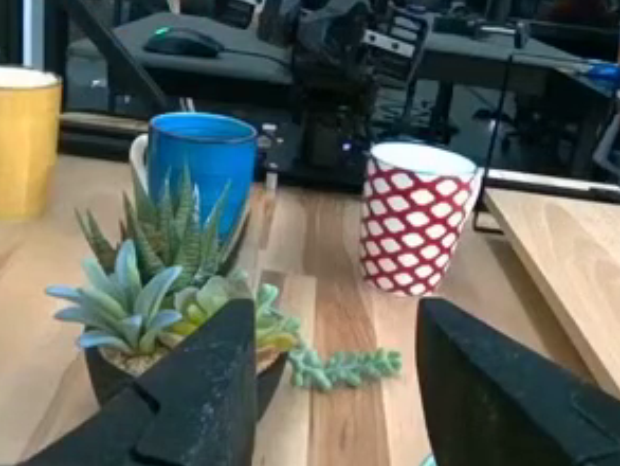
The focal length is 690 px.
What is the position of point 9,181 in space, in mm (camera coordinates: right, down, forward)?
(-249, -43, 556)

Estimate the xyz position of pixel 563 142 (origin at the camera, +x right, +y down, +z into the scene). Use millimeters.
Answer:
(1047, -374, 2873)

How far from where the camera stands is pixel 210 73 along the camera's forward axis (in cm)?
102.6

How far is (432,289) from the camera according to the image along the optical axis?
55.1 centimetres

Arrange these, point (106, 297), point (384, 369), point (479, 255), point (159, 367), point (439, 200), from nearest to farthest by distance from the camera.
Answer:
1. point (159, 367)
2. point (106, 297)
3. point (384, 369)
4. point (439, 200)
5. point (479, 255)

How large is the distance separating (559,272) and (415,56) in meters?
0.20

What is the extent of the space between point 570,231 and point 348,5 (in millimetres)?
274

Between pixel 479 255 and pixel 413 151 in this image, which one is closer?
pixel 413 151

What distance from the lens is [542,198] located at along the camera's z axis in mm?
692

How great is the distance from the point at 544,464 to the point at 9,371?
0.38 metres

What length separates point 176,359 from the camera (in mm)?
80

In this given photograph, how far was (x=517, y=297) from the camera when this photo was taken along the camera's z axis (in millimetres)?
574

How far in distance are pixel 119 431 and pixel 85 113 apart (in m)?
0.90

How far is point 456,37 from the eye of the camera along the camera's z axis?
3.587 ft

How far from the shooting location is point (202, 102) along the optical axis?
3.459 ft

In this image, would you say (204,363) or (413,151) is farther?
(413,151)

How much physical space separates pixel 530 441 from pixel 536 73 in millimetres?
1033

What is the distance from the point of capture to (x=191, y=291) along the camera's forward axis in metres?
0.34

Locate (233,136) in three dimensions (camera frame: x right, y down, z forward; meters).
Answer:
(-0.064, -0.081, 0.571)

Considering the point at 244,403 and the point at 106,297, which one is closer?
the point at 244,403

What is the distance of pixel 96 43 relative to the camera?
2.352 ft

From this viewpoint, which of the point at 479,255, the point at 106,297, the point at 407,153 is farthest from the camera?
the point at 479,255

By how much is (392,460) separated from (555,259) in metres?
0.25
